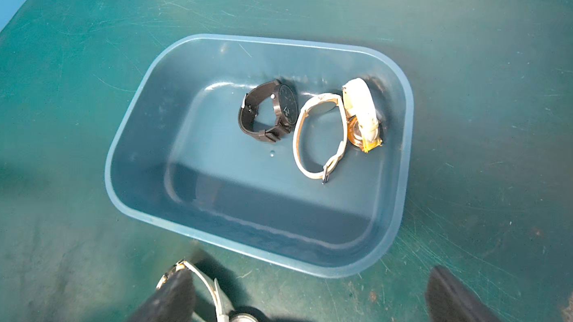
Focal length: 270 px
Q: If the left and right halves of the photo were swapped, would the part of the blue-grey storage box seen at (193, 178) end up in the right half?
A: yes
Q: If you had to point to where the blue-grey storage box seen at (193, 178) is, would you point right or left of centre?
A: left
